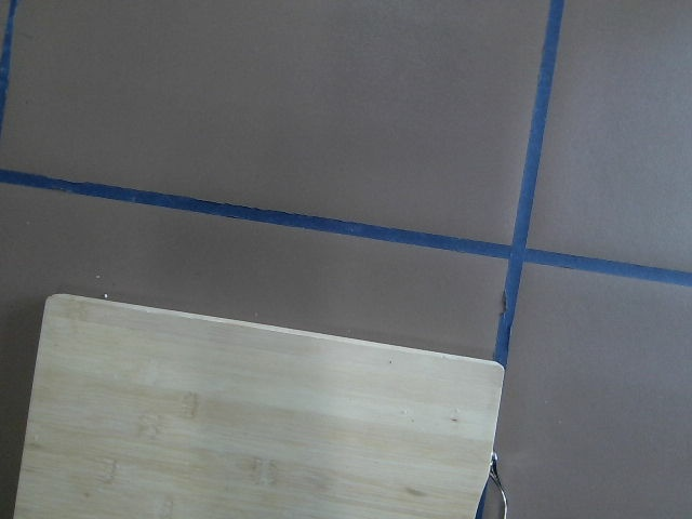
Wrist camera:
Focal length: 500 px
Prompt: How far back from the lens is the spot at x=574, y=424? I need it in inches.
Response: 14.6 inches

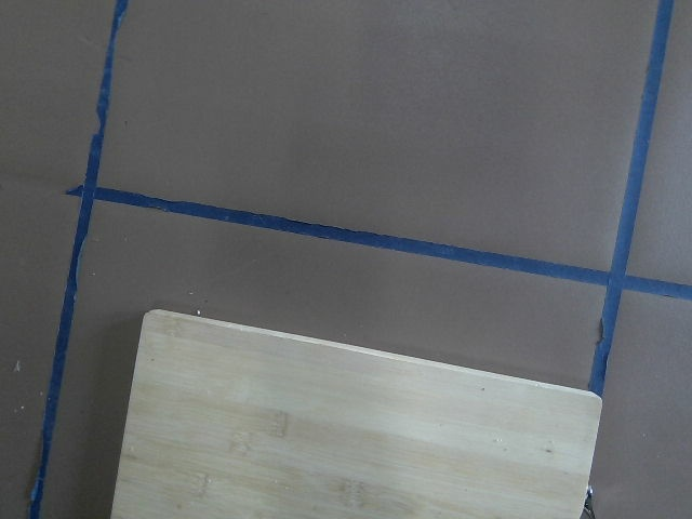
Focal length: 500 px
Prompt: How far back from the lens is the spot at x=248, y=456? I need it in inches.
Response: 14.4 inches

